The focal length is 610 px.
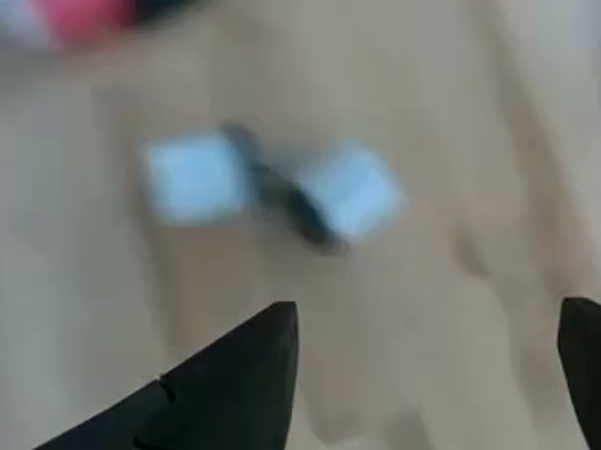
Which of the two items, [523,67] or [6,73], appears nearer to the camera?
[6,73]

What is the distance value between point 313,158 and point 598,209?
0.135 m

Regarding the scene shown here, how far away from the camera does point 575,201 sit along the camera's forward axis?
26.4cm

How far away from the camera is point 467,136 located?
10.24 inches

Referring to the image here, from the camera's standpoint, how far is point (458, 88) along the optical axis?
26.2cm

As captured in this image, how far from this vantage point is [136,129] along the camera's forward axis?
241 millimetres

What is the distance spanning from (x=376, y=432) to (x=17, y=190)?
16.2 centimetres

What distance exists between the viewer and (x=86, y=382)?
228 mm

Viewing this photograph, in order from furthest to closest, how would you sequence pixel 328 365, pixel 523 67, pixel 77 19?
1. pixel 523 67
2. pixel 328 365
3. pixel 77 19

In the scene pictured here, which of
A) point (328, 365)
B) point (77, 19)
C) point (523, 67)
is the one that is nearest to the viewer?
point (77, 19)

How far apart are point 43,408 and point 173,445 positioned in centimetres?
18.5

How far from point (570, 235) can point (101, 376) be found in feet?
0.665

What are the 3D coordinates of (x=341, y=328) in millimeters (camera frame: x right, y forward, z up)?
(17, 243, -41)

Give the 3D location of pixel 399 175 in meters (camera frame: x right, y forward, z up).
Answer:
(0.042, 0.253, 0.021)

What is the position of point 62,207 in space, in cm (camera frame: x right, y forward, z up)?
(-8.5, 23.3, 0.6)

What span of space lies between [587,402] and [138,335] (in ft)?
0.580

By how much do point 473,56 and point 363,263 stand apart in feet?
0.349

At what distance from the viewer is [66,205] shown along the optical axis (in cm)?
23.4

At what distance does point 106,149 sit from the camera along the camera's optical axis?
0.238 metres

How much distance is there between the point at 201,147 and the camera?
21.7cm

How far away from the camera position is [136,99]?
24.2 cm

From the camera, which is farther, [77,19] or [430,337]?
[430,337]
